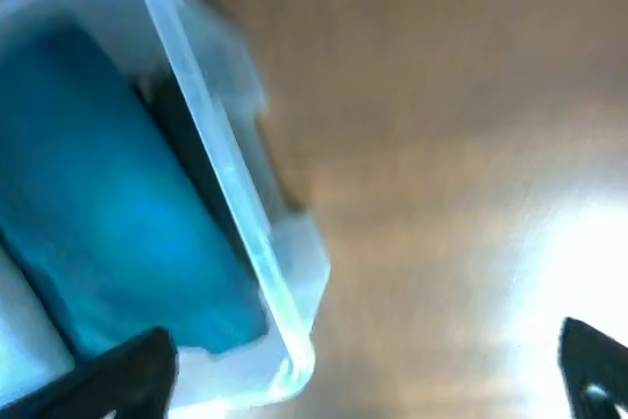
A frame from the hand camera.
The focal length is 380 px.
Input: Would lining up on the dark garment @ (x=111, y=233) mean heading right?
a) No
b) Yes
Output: a
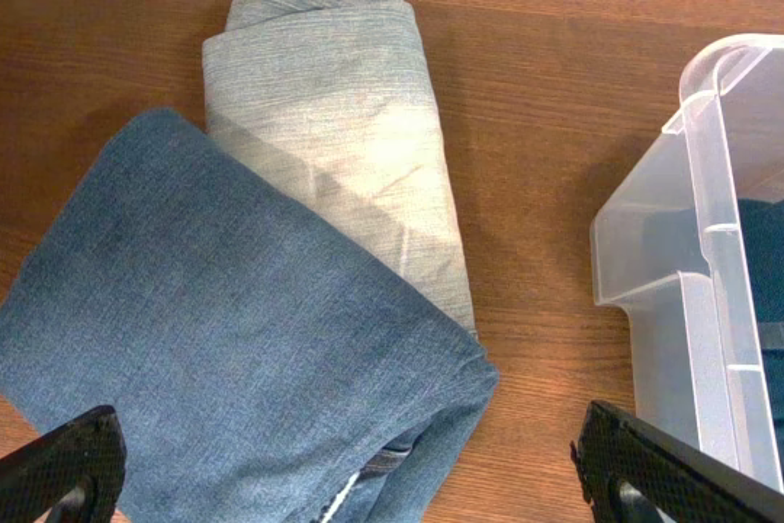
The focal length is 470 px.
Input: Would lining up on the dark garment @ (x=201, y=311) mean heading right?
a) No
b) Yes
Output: a
